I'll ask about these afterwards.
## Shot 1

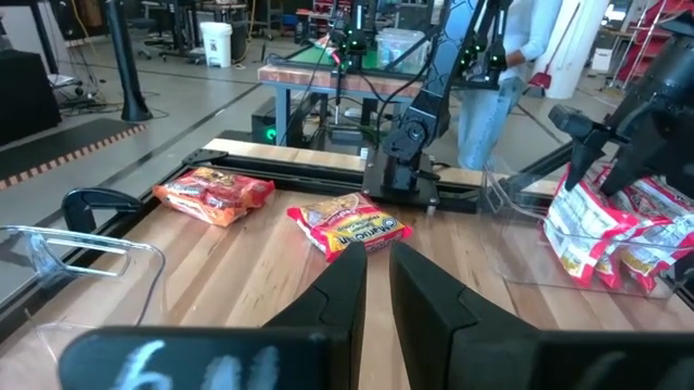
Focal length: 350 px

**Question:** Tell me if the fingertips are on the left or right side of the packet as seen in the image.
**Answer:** Right

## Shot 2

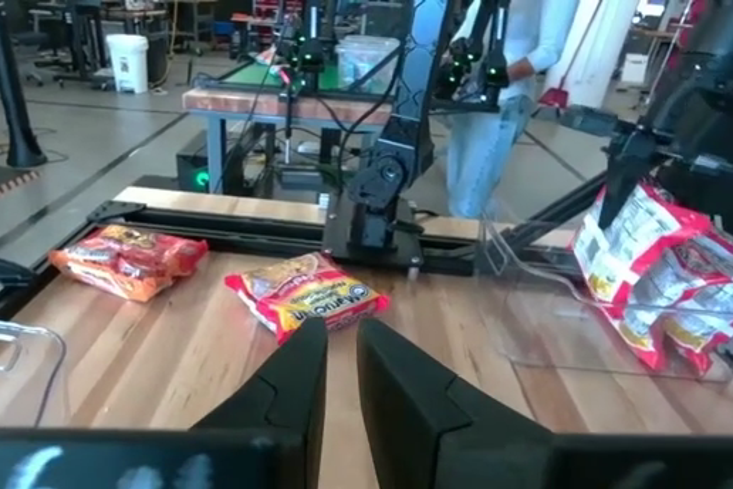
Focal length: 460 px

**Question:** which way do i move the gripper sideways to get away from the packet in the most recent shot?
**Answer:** Right

